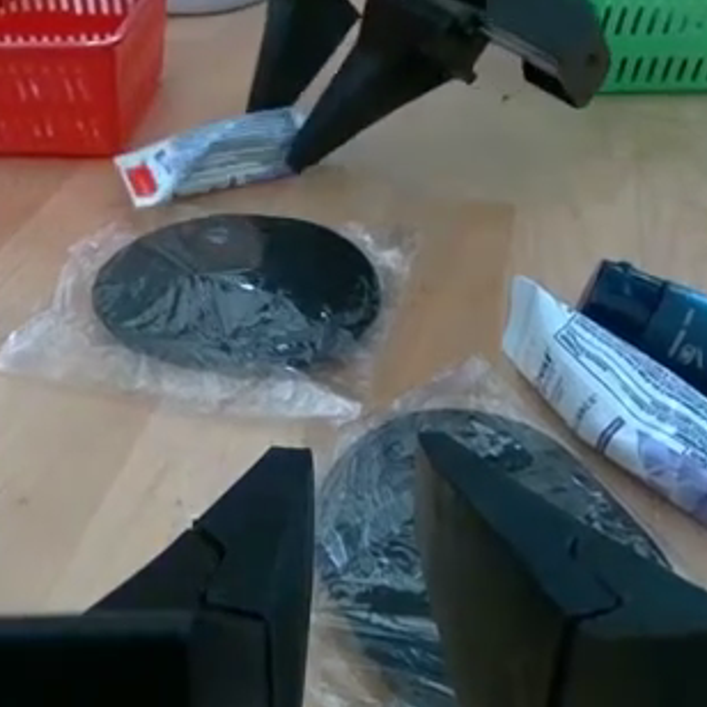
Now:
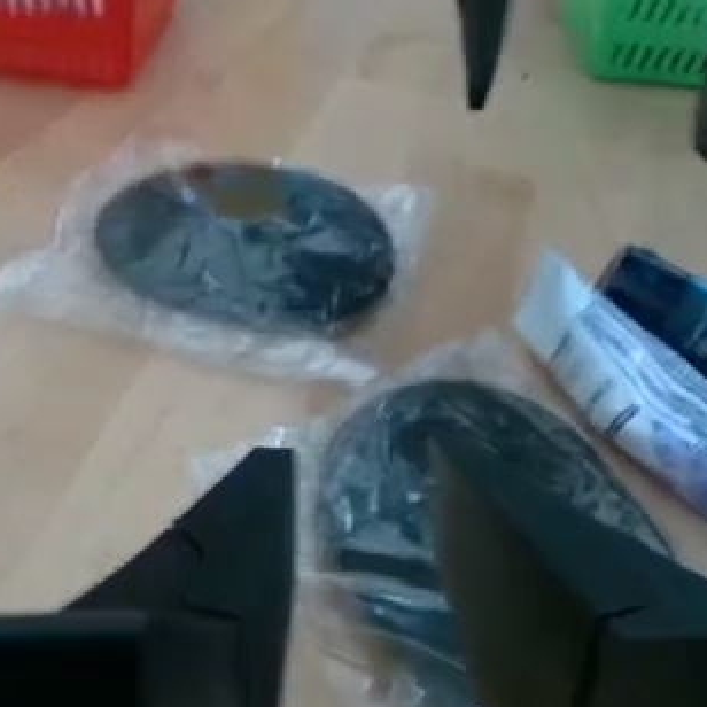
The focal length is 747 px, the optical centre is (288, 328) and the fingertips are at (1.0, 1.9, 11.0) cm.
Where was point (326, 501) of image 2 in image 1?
[320, 539]
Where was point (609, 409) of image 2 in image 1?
[595, 424]
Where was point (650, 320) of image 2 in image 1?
[630, 332]
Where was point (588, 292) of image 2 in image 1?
[565, 310]
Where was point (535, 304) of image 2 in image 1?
[516, 327]
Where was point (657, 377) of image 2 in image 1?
[639, 388]
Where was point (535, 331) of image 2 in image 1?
[520, 354]
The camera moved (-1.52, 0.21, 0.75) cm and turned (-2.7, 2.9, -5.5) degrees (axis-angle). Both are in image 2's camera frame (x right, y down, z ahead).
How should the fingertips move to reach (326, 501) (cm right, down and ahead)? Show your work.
Match in image 1: (320, 539)
Lens distortion: small
With the camera's turn undone = (320, 539) rotated by (2.7, -2.9, 5.5) degrees = (264, 502)
Shift in x = 264 - 326 = -62 px
Pixels from centre = 264 - 288 = -24 px
Depth = (focal length × move right - pixels from centre × move ahead) / shift = (747 × (-1.52) - (-24) × 0.75) / (-62) = (-1135.44 - (-18)) / (-62) = -1117.44 / (-62) = 18.0 cm
Right of the camera = (x - centre x) × depth / focal length = (326 - 288) × 18.0 / 747 = 0.9 cm
Down from the camera = (y - centre y) × depth / focal length = (501 - 328) × 18.0 / 747 = 4.2 cm
Offset = (right, down, depth) - fingertips = (0.9, 4.2, 18.0) - (1.0, 1.9, 11.0) = (-0.1, 2.3, 7.0) cm
Would closing now pinch that exact spot? no
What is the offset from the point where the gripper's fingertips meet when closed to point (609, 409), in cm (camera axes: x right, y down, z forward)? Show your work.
Match in image 1: (595, 424)
Lens distortion: small
With the camera's turn undone = (595, 424) rotated by (2.7, -2.9, 5.5) degrees = (542, 413)
Shift in x = 542 - 609 = -67 px
Pixels from centre = 542 - 288 = 254 px
Depth = (focal length × move right - pixels from centre × move ahead) / shift = (747 × (-1.52) - 254 × 0.75) / (-67) = (-1135.44 - 190.5) / (-67) = -1325.94 / (-67) = 19.8 cm
Right of the camera = (x - centre x) × depth / focal length = (609 - 288) × 19.8 / 747 = 8.5 cm
Down from the camera = (y - centre y) × depth / focal length = (409 - 328) × 19.8 / 747 = 2.1 cm
Offset = (right, down, depth) - fingertips = (8.5, 2.1, 19.8) - (1.0, 1.9, 11.0) = (7.5, 0.2, 8.8) cm
Would closing now pinch that exact spot? no
